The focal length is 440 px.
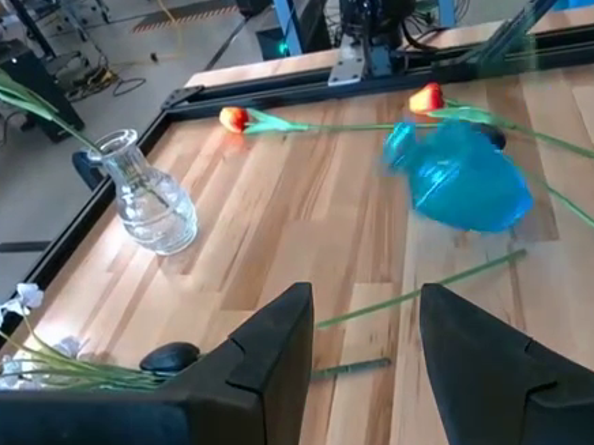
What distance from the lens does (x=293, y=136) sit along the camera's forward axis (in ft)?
2.028

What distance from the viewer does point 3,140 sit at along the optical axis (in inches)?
144.97

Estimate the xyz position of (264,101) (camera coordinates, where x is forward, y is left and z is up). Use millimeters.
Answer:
(703, 49, 190)

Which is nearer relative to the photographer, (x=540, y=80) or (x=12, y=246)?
(x=540, y=80)

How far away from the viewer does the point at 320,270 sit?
420 mm

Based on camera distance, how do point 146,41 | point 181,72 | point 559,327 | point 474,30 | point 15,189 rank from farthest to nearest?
point 146,41, point 181,72, point 15,189, point 474,30, point 559,327

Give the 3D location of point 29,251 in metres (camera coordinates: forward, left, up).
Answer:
(2.374, 1.374, -0.149)

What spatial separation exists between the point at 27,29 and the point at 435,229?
15.627 ft

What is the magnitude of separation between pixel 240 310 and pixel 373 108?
351 millimetres

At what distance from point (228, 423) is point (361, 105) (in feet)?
2.038

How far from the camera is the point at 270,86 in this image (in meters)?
0.732

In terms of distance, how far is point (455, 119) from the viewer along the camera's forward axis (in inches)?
20.92

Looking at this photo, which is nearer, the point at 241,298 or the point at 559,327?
the point at 559,327

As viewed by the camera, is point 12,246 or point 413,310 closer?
point 413,310

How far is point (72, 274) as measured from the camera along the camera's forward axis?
534 millimetres

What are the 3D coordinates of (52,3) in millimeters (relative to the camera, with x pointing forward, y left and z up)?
(4628, 2438, 2197)

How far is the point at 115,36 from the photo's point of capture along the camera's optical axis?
4998 mm

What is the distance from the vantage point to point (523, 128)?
1.591 ft

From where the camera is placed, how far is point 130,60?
422.1 centimetres

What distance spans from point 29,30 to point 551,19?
182.76 inches

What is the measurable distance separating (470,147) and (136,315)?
35.1 centimetres

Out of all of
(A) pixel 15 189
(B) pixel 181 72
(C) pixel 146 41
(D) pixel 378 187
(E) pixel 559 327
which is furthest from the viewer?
(C) pixel 146 41

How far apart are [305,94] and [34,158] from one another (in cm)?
321.3
